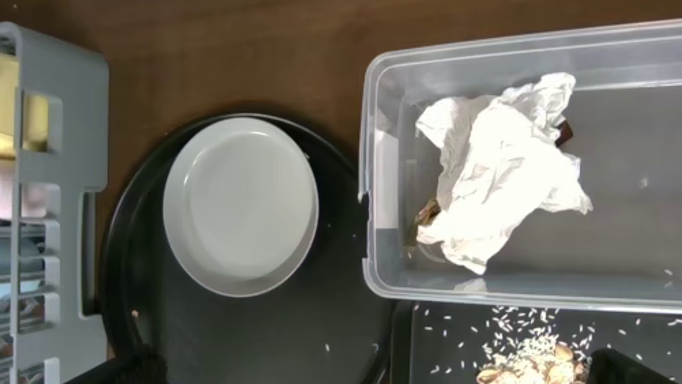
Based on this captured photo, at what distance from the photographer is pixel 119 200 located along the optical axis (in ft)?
1.74

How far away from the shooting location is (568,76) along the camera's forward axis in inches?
13.39

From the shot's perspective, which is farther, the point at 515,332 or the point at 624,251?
the point at 515,332

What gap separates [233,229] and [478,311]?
27.1 centimetres

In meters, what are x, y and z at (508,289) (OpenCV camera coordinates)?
(0.124, 0.072, 0.317)

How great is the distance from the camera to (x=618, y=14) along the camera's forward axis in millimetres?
378

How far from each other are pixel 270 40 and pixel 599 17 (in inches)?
13.00

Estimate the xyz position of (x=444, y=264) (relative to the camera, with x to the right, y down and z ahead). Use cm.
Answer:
(9.6, 6.8, 40.1)

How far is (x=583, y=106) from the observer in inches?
14.84

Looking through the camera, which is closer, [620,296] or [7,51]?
[620,296]

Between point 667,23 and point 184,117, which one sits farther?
point 184,117

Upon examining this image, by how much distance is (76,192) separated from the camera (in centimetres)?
52.8

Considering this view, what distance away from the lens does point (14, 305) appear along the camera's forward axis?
46.4 centimetres

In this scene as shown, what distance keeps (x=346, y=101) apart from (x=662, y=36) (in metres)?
0.28

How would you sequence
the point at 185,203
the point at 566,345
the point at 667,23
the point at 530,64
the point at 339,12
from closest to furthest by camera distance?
1. the point at 667,23
2. the point at 530,64
3. the point at 566,345
4. the point at 339,12
5. the point at 185,203

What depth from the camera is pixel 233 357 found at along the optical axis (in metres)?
0.48

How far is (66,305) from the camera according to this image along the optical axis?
19.96 inches

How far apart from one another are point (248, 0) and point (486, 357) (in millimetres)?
454

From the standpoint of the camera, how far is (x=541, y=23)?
1.313 feet

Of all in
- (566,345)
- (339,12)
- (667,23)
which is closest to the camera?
(667,23)

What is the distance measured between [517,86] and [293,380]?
0.36m

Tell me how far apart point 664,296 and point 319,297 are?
300 millimetres

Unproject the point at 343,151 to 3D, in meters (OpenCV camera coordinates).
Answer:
(0.004, -0.039, 0.437)
